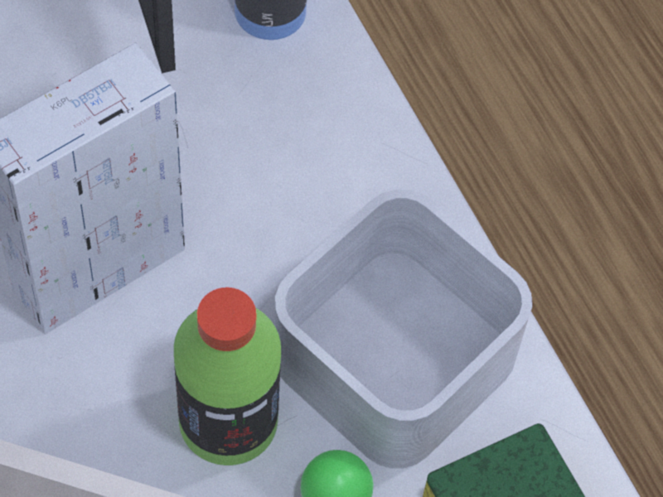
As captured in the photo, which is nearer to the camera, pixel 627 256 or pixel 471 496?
pixel 471 496

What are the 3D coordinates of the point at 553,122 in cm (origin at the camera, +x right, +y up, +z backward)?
(23.0, 13.1, -196.6)

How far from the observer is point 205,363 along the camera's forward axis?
0.972 m

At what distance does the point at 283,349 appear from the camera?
105.6cm

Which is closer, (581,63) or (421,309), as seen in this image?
(421,309)

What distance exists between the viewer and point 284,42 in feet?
3.939

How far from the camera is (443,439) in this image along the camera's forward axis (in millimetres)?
1075

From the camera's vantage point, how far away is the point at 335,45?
1.201 metres

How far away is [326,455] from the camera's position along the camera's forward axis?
103.3cm

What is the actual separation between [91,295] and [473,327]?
0.223 metres

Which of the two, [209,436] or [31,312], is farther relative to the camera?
[31,312]

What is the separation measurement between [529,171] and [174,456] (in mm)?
939

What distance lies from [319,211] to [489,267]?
13.2 centimetres

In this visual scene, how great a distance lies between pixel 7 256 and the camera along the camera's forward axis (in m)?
1.067

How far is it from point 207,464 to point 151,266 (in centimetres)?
12.7

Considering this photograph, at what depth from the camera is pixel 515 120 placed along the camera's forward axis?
1965 mm

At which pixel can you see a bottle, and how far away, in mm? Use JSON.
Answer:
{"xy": [227, 378], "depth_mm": 974}

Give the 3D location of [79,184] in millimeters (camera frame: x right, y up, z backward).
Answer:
(-131, 33, -986)
